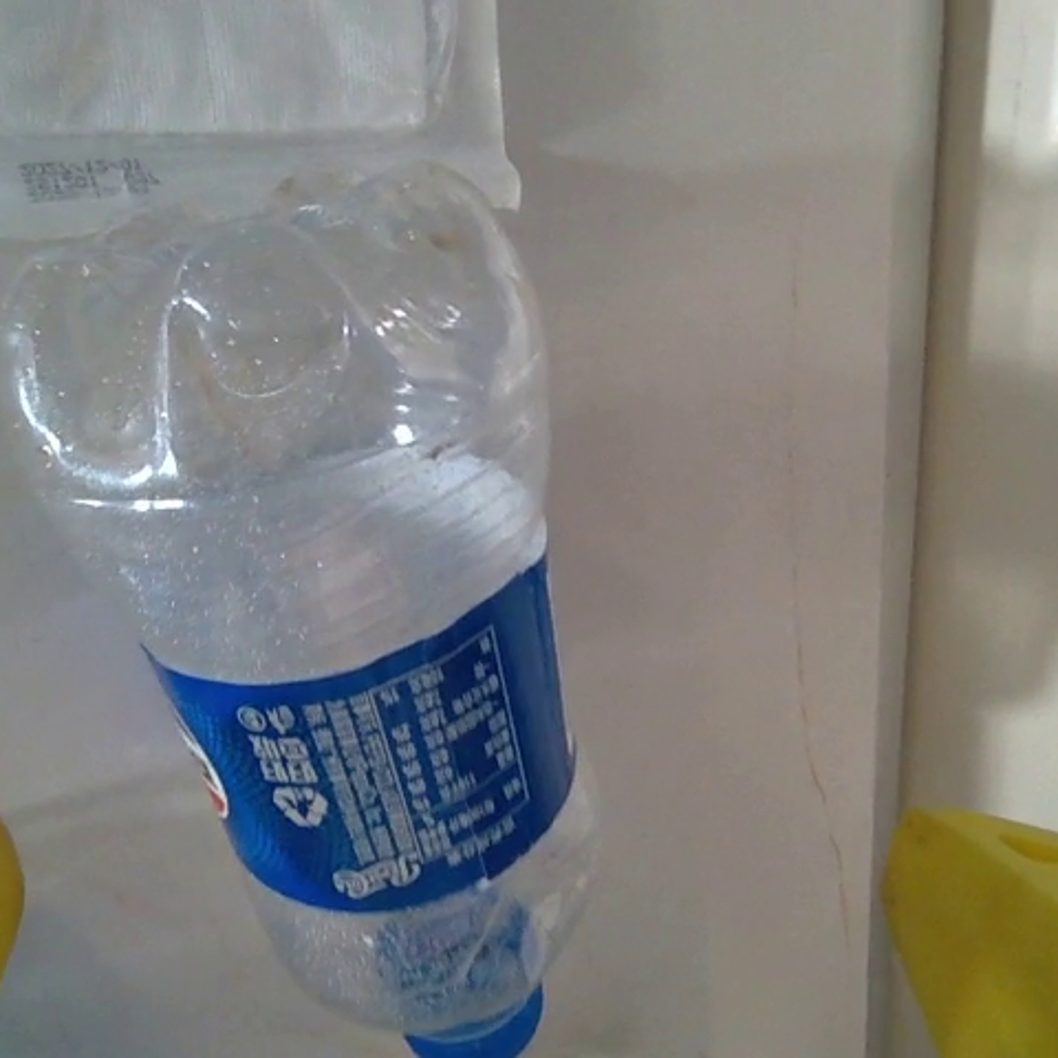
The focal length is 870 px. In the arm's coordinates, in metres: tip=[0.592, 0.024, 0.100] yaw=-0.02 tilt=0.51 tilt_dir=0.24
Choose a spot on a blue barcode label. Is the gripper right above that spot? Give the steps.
Blue barcode label: pixel (389, 783)
Where the gripper would land: (393, 788)
Gap right in the picture: about 0.000 m
Gap up in the picture: about 0.001 m
Picture right, in the arm's axes = (cos(yaw), sin(yaw)) = (cos(-0.02), sin(-0.02)) = (1.000, -0.020)
Picture up, in the arm's axes = (-sin(yaw), cos(yaw)) = (0.020, 1.000)
Move = gap right * picture right + gap up * picture up = 0.000 * (1.000, -0.020) + 0.001 * (0.020, 1.000) = (0.000, 0.001) m
Goal = tip + move = (0.592, 0.024) + (0.000, 0.001) = (0.592, 0.025) m
Distance to move = sqrt(0.000^2 + 0.001^2) = 0.001 m
Lined up (within 0.02 m)? 0.001 < 0.02, so yes
